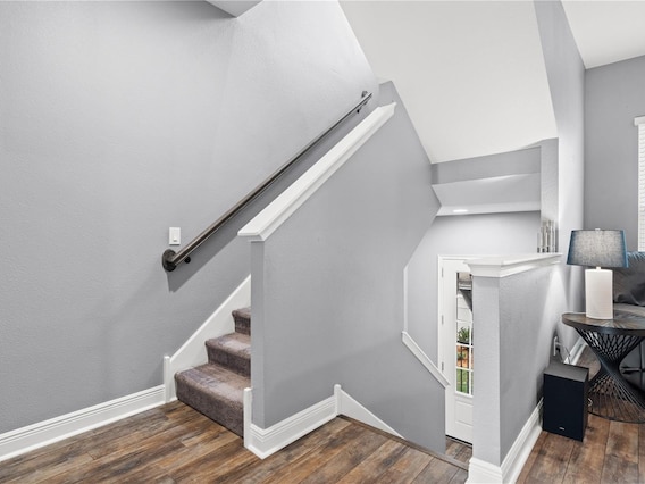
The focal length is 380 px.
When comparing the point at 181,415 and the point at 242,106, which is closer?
the point at 181,415

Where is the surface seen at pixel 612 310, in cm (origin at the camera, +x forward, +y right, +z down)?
(263, 205, 49)

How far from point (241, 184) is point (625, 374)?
3172 mm

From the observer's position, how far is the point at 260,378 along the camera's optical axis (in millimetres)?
1900

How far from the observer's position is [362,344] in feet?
8.27

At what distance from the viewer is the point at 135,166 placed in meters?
2.34

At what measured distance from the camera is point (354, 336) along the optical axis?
2450 millimetres

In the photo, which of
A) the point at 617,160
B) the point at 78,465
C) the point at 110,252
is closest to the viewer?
the point at 78,465

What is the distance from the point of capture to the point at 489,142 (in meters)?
2.94

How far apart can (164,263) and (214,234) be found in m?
0.42

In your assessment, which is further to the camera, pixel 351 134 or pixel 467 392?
pixel 467 392

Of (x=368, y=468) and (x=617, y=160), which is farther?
(x=617, y=160)

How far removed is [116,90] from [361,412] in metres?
2.50

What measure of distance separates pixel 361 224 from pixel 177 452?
165cm

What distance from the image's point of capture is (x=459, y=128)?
2.93 m

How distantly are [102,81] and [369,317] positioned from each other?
2.18 meters

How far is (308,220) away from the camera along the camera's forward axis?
213cm

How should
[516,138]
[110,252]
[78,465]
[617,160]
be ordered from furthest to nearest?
[617,160]
[516,138]
[110,252]
[78,465]

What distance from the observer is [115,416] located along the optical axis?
7.22 ft

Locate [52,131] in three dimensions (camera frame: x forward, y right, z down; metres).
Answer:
(2.00, -1.41, -0.58)

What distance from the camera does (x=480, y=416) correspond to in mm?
1763

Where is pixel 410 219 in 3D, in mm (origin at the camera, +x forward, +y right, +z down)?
(3019, 708, -178)

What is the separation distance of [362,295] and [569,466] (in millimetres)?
1395
